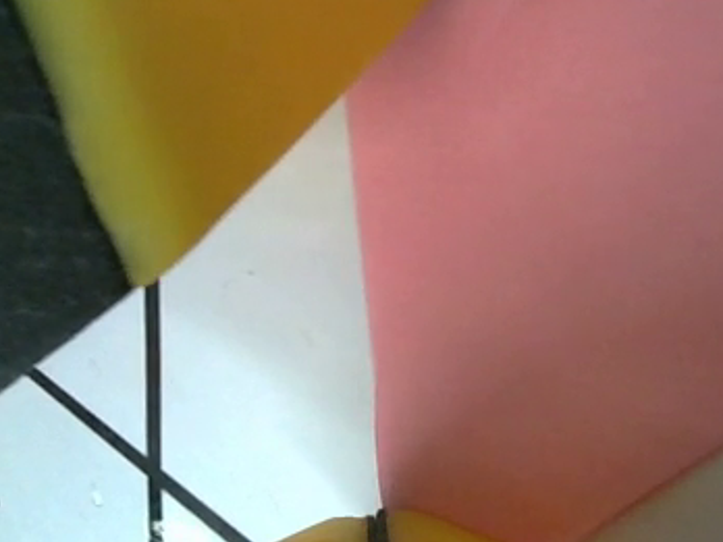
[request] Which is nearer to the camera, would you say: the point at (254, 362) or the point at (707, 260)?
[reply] the point at (707, 260)
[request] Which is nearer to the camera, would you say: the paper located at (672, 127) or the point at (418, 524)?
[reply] the paper located at (672, 127)
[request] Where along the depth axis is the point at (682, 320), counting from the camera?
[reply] 6.8 centimetres
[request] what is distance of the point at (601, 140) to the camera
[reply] 6.9 centimetres
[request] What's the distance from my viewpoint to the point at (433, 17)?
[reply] 7.6 centimetres
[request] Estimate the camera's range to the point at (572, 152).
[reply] 7.1 centimetres
